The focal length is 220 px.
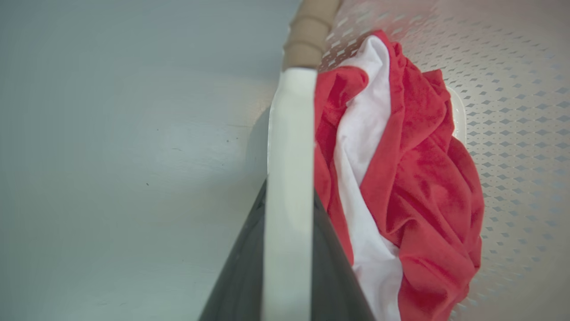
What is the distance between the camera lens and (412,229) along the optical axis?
0.141 m

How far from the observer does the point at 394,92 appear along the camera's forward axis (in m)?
0.147

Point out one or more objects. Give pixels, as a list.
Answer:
- handle [289, 133]
